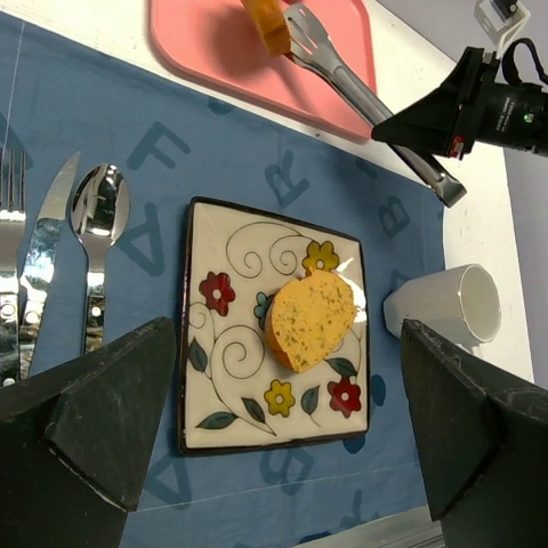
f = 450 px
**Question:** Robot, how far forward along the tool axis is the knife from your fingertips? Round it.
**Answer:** Along where the gripper points, the separation between its tips and the knife is 12 cm.

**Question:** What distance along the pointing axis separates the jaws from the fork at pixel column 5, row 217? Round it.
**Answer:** Counting only the direction the gripper points, the fork at pixel column 5, row 217 is ahead of the jaw tips by 14 cm.

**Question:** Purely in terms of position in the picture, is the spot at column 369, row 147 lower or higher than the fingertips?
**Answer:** The spot at column 369, row 147 is higher in the picture.

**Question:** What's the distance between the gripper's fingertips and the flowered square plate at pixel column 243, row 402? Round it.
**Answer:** Measured from the fingertips, the flowered square plate is 26 cm away.

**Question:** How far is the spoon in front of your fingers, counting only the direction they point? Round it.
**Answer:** Along where the gripper points, the separation between its tips and the spoon is 17 cm.

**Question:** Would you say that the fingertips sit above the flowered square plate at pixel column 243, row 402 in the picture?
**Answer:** Yes.

